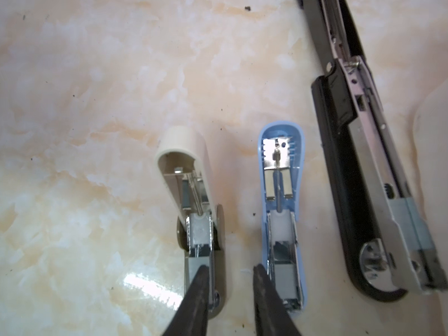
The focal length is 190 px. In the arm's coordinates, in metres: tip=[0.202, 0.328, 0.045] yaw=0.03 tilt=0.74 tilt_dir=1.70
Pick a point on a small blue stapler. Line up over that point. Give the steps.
Small blue stapler: pixel (281, 209)
Spot straight below the gripper: (233, 260)
Gap right in the picture ≈ 0.033 m
Gap up in the picture ≈ 0.031 m
Picture right, in the arm's axes = (cos(yaw), sin(yaw)) = (cos(0.03), sin(0.03)) = (1.000, 0.030)
Picture up, in the arm's axes = (-sin(yaw), cos(yaw)) = (-0.030, 1.000)
Move = gap right × picture right + gap up × picture up = 0.033 × (1.000, 0.030) + 0.031 × (-0.030, 1.000) = (0.032, 0.032) m
Target = tip + move = (0.202, 0.328) + (0.032, 0.032) = (0.234, 0.360) m
Distance to move = √(0.032² + 0.032²) = 0.045 m
Lined up already (within 0.02 m)? 0.045 ≥ 0.02, so no
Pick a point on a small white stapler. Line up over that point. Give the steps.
Small white stapler: pixel (192, 209)
Spot straight below the gripper: (233, 260)
Gap right in the picture ≈ -0.022 m
Gap up in the picture ≈ 0.031 m
Picture right, in the arm's axes = (cos(yaw), sin(yaw)) = (cos(0.03), sin(0.03)) = (1.000, 0.030)
Picture up, in the arm's axes = (-sin(yaw), cos(yaw)) = (-0.030, 1.000)
Move = gap right × picture right + gap up × picture up = -0.022 × (1.000, 0.030) + 0.031 × (-0.030, 1.000) = (-0.023, 0.030) m
Target = tip + move = (0.202, 0.328) + (-0.023, 0.030) = (0.179, 0.358) m
Distance to move = √((-0.023)² + 0.030²) = 0.038 m
Lined up already (within 0.02 m)? 0.038 ≥ 0.02, so no
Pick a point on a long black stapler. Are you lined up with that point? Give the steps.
Long black stapler: pixel (370, 174)
Spot straight below the gripper: (233, 260)
Gap right in the picture ≈ 0.087 m
Gap up in the picture ≈ 0.049 m
Picture right, in the arm's axes = (cos(yaw), sin(yaw)) = (cos(0.03), sin(0.03)) = (1.000, 0.030)
Picture up, in the arm's axes = (-sin(yaw), cos(yaw)) = (-0.030, 1.000)
Move = gap right × picture right + gap up × picture up = 0.087 × (1.000, 0.030) + 0.049 × (-0.030, 1.000) = (0.086, 0.052) m
Target = tip + move = (0.202, 0.328) + (0.086, 0.052) = (0.288, 0.380) m
Distance to move = √(0.086² + 0.052²) = 0.100 m
Lined up (within 0.02 m)? 0.100 ≥ 0.02, so no
